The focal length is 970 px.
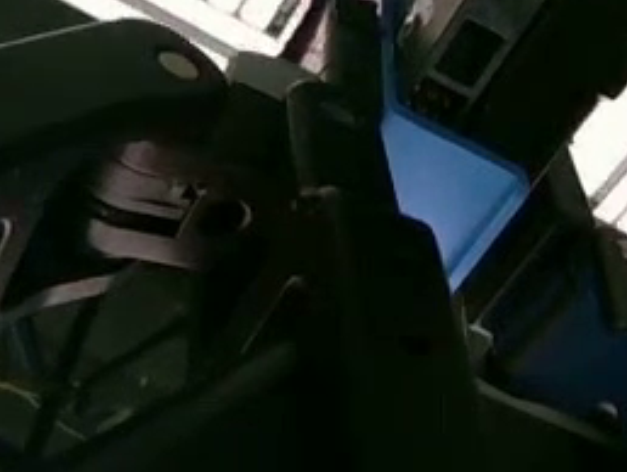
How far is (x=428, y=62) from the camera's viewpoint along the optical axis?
0.413 feet

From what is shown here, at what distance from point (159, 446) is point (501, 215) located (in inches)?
2.61

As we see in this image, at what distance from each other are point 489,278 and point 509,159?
19 mm

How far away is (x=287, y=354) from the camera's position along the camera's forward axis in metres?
0.09

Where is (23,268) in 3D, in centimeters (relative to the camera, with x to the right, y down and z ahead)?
(-3.0, 0.3, 10.3)

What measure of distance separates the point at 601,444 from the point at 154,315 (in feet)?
5.07

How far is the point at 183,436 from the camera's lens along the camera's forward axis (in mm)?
74

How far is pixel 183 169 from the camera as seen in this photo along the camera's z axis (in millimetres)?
107

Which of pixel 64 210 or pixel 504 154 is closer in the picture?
pixel 64 210

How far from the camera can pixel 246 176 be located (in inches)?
4.35

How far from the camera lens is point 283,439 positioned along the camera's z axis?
77 mm

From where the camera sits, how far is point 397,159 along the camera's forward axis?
123 mm

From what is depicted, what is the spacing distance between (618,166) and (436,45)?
16.38 inches

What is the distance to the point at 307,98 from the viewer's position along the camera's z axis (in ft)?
0.38

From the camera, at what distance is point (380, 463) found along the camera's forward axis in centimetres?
7.0

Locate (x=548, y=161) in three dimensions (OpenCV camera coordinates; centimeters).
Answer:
(3.1, -1.0, 12.5)

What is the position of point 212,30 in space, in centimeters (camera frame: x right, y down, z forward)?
(-5.0, -10.3, 48.0)
